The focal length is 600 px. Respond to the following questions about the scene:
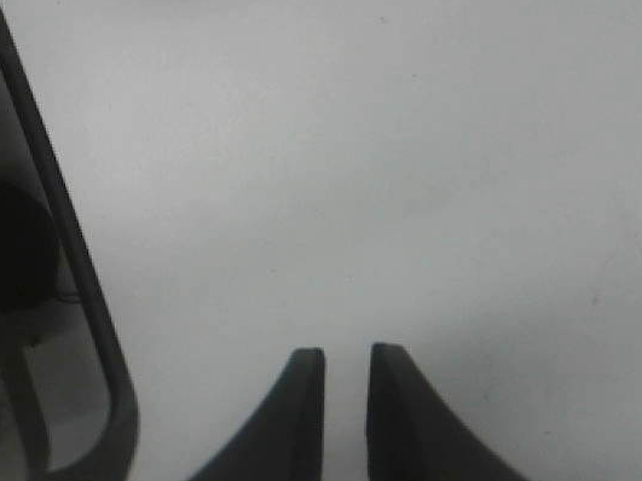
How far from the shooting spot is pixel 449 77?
260 millimetres

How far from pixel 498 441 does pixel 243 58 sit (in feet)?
0.648

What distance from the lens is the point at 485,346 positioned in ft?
0.852

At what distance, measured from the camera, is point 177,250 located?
0.849 feet

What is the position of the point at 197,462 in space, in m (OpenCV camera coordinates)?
(-0.052, 0.093, 0.259)

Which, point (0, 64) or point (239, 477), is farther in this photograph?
point (0, 64)

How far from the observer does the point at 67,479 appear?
0.843 ft

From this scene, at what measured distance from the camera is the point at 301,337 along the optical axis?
0.851ft

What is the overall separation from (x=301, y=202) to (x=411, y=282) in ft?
0.192

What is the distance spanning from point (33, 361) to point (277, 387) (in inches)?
7.73

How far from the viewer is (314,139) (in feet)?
0.850

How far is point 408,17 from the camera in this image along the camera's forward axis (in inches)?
10.21

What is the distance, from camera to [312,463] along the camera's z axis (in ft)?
0.298

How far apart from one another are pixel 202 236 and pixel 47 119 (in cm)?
8.0

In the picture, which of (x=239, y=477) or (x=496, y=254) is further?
(x=496, y=254)

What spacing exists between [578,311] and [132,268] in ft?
0.631

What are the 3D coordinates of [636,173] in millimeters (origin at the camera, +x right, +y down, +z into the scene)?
(138, -29, 261)

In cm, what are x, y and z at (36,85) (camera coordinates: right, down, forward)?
(-11.7, -6.4, 25.7)

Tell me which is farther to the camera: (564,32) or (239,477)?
(564,32)

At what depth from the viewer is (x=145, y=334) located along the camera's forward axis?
25.9 centimetres

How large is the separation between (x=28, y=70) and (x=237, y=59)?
8.6 centimetres
